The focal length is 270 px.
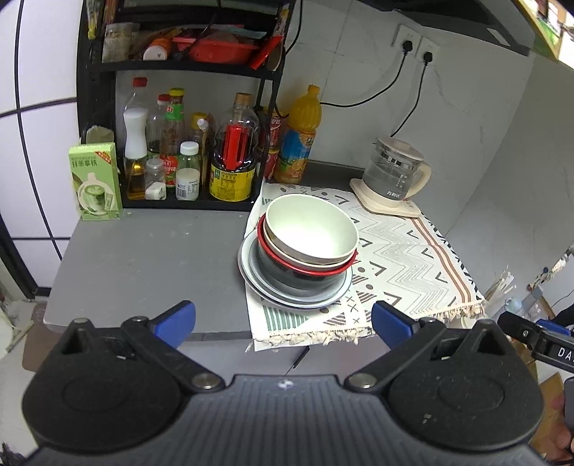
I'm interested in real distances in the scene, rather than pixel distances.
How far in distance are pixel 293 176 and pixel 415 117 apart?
0.475m

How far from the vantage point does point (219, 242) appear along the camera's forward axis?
0.511 metres

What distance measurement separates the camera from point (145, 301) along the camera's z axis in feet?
1.235

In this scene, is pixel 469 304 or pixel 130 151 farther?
pixel 469 304

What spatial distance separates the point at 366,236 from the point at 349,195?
176 mm

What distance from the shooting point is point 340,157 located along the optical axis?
804 mm

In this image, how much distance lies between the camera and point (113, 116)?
0.518m

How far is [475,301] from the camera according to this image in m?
0.566

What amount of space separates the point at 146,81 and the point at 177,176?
24.3 centimetres

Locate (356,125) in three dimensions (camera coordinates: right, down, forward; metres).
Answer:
(0.217, -0.342, 0.732)

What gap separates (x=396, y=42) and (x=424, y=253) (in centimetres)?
60.2

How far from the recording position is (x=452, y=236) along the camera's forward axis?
124.3cm

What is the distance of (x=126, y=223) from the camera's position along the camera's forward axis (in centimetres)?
48.4

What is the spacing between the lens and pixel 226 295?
0.428m

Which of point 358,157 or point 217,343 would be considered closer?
point 217,343

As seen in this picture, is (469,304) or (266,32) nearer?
(266,32)

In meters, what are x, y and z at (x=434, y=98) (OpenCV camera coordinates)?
(0.503, -0.470, 0.697)

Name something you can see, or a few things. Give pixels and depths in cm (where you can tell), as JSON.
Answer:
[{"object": "glass kettle", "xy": [395, 172]}, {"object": "patterned cloth", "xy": [405, 251], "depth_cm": 62.8}, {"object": "pale green bowl", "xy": [312, 229], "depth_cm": 46.5}, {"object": "green carton", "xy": [95, 181], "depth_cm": 40.6}, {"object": "orange juice bottle", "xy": [298, 136], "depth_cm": 62.9}]
